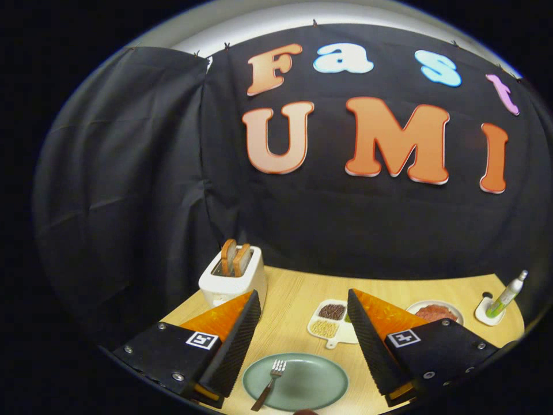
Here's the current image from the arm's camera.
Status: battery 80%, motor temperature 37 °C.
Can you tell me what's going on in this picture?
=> A gripper with two orange and black fingers is over a wooden table set with a toaster, a plate with a fork, and some dishes of food, in front of a black curtain with colourful letters on it.
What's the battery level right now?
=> The battery is at 80%.
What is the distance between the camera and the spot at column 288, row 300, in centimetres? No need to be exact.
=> 53 cm
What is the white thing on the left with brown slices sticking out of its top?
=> It's a toaster with slices of bread in it.
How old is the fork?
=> The photo can't show how old the fork is.
